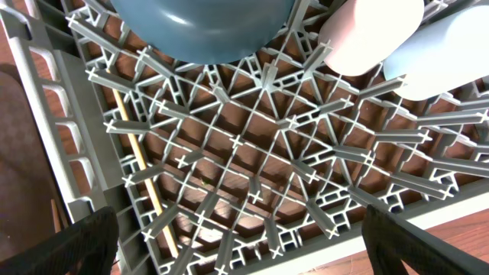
Query: what's the in-plane offset to the light blue cup @ column 442, row 53 from the tool tip's line
a: right 6.7 inches, down 1.9 inches
b: right 6.7 inches, up 1.9 inches
c: left 6.7 inches, down 1.9 inches
d: left 6.7 inches, up 1.9 inches
Result: b: right 6.7 inches, up 1.9 inches
Query: Robot, how far are your fingertips from the pink cup @ column 370, row 34?
a: 15.6 inches
b: 7.9 inches
Result: b: 7.9 inches
Query: Would a 2.7 inches advance of the TCP along its approach vector fall short of the light blue cup @ column 442, row 53?
a: No
b: Yes
Result: b: Yes
